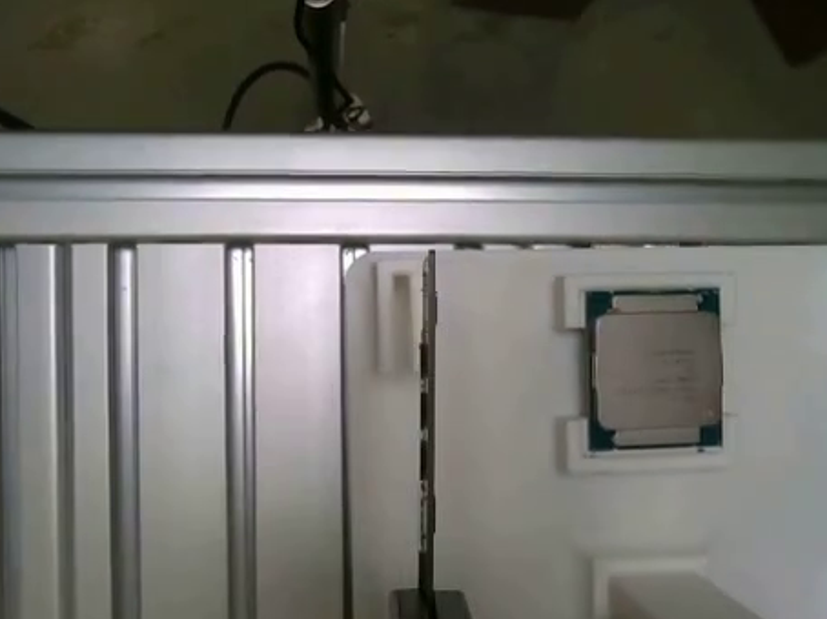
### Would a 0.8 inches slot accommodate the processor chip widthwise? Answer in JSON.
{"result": false}

